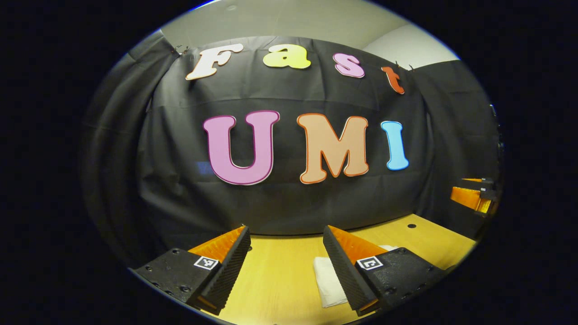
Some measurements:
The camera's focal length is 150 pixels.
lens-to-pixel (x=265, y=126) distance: 51 cm
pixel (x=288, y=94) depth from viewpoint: 52 cm
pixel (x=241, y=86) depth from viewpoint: 49 cm
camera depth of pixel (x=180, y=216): 50 cm
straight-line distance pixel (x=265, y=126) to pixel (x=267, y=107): 9 cm
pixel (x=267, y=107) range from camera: 51 cm
